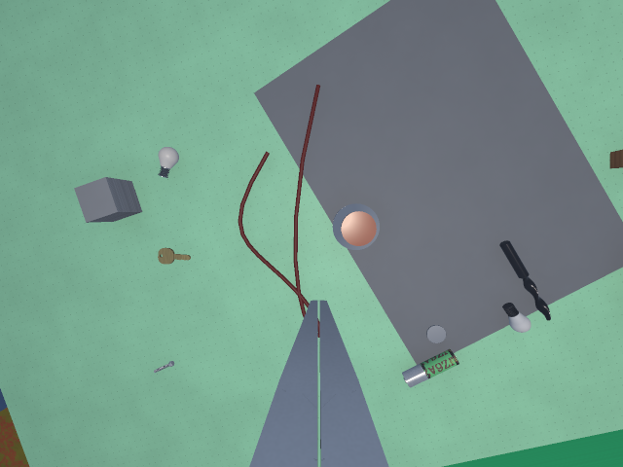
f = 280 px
In the photo, the key is found to the left of the gripper.
In the photo, the bulb at (167, 161) is found to the left of the gripper.
In its own frame, the gripper should go toward the bulb at (517, 318) by 227 mm right and 138 mm down.
The drill bit lies to the gripper's right.
